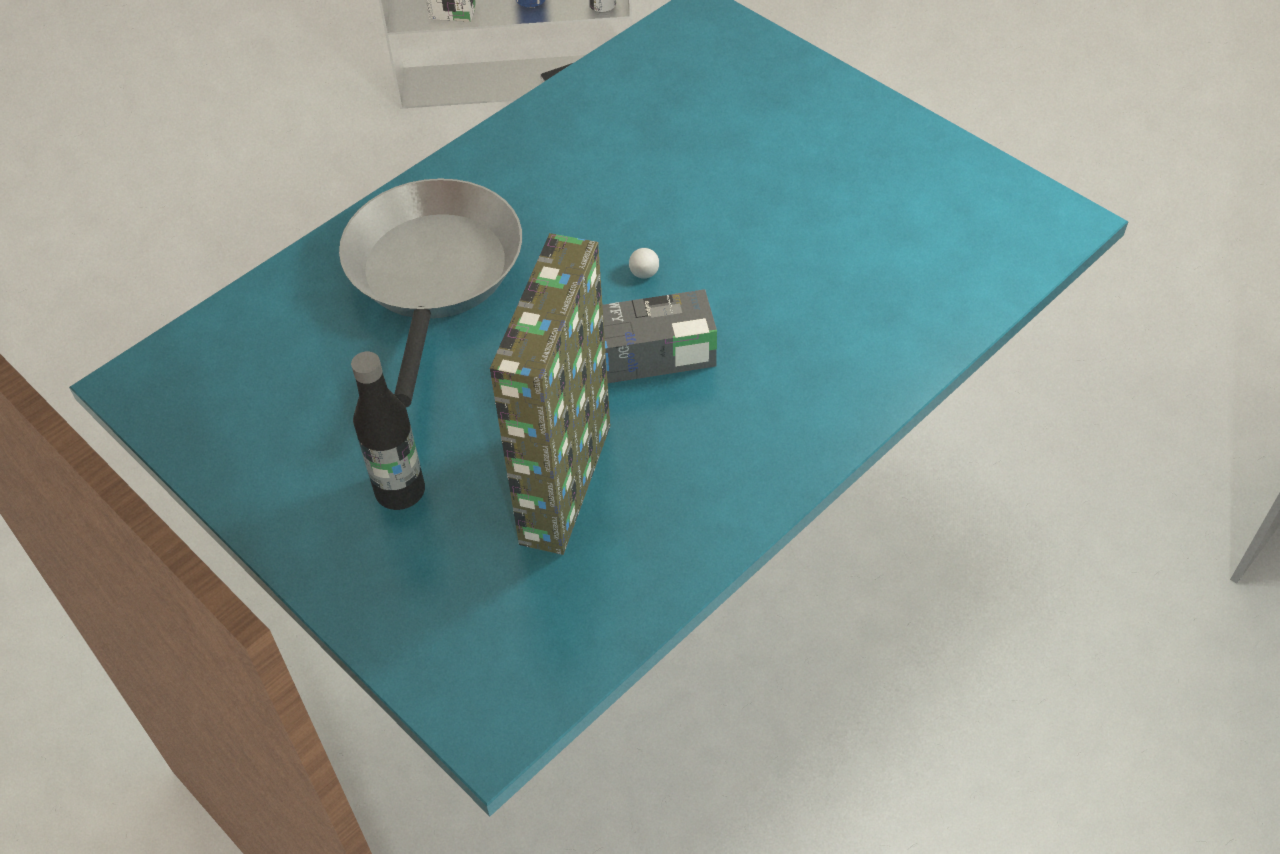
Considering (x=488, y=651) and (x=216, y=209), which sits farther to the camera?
(x=216, y=209)

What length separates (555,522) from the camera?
1.581 meters

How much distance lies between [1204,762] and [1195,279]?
1.153m

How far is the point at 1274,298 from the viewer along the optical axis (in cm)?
309.0

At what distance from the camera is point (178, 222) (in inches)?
130.55

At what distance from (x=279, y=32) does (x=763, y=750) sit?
2.335 meters

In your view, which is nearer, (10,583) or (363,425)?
(363,425)

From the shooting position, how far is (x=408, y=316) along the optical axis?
186.1cm

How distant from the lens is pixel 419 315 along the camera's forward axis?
70.82 inches

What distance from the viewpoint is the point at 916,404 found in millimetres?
1753

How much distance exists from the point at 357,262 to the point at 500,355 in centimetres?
57.1

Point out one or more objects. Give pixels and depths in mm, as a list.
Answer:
- box (553, 392): 1437 mm
- pan (429, 255): 1923 mm

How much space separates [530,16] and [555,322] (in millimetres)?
2155

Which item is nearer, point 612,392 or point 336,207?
point 612,392

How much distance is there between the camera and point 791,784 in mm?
2439

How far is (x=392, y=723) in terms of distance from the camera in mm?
2527

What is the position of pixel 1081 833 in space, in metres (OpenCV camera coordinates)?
(0.731, 0.673, 2.375)

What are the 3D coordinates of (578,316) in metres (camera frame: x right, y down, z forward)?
(-0.063, -0.114, 1.476)
